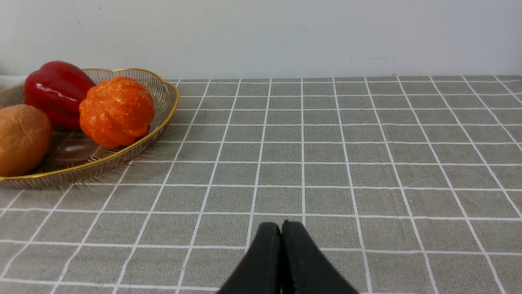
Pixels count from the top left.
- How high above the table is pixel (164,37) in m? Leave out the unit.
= 0.064
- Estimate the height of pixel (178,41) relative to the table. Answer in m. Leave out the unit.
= 0.058
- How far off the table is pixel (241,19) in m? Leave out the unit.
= 0.088
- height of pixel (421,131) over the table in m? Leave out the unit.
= 0.000
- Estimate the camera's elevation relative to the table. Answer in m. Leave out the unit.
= 0.238
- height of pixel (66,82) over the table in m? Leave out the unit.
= 0.062
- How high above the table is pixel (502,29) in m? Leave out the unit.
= 0.065
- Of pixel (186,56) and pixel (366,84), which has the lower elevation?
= pixel (366,84)
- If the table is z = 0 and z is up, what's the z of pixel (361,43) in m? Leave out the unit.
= 0.049
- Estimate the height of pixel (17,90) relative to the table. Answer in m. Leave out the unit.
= 0.040
